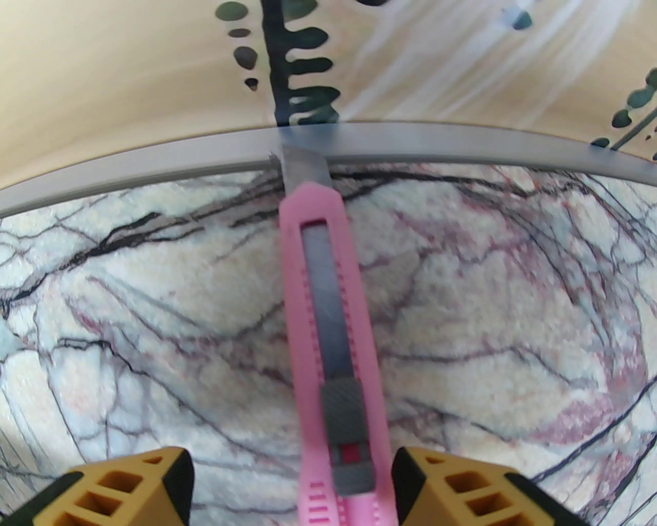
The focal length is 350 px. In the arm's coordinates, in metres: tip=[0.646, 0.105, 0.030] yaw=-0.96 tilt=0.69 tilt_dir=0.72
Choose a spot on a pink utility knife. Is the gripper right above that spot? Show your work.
Pink utility knife: at (345, 481)
Spot straight below the gripper: (304, 431)
Offset right in the picture ≈ 0.013 m
Offset up in the picture ≈ -0.015 m
Picture right, in the arm's axes = (cos(yaw), sin(yaw)) = (cos(-0.96), sin(-0.96)) = (0.574, -0.819)
Picture up, in the arm's axes = (-sin(yaw), cos(yaw)) = (0.819, 0.574)
Move = offset right * picture right + offset up * picture up = 0.013 * (0.574, -0.819) + (-0.015) * (0.819, 0.574) = (-0.005, -0.019) m
Goal = tip + move = (0.646, 0.105) + (-0.005, -0.019) = (0.641, 0.086) m
Length of the move = sqrt((-0.005)^2 + (-0.019)^2) = 0.01965 m
Lined up (within 0.02 m)? 0.01965 < 0.02, so yes
